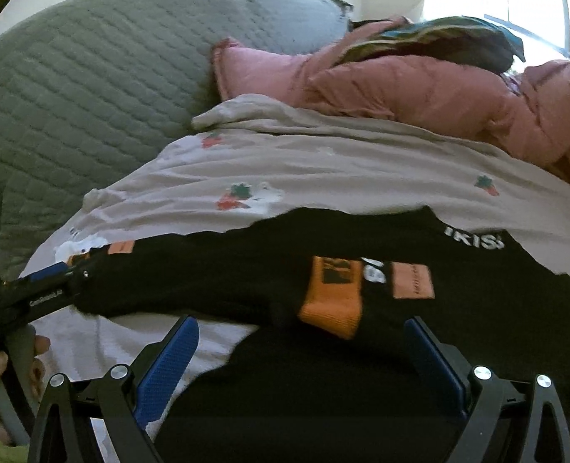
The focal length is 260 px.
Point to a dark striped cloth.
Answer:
(428, 37)

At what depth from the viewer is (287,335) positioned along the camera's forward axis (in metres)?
0.201

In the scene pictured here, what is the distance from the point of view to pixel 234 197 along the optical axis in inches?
15.12

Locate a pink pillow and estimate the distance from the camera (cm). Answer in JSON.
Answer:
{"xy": [257, 74], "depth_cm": 63.0}

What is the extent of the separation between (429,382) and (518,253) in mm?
300

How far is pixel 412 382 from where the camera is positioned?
154 mm

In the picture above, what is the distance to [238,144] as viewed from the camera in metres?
0.529

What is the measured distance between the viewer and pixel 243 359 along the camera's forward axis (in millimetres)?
181

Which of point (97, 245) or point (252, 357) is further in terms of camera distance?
point (97, 245)

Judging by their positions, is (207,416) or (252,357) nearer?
(207,416)

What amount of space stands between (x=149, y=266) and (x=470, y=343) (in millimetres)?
353

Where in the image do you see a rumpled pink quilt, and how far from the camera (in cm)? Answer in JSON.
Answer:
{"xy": [428, 87], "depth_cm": 41.4}

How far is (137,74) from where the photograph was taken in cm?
48.2

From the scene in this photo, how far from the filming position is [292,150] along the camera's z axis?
0.484 m

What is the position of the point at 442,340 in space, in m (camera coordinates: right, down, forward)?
(0.136, 0.093, 0.176)

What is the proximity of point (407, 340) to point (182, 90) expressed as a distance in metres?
0.766

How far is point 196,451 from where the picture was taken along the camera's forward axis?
0.115 metres

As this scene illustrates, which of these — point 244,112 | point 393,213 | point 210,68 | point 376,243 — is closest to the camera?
point 376,243

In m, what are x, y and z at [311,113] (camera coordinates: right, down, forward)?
(0.058, -0.278, 0.553)

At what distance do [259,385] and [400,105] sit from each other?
0.541m

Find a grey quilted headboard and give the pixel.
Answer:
[95,78]
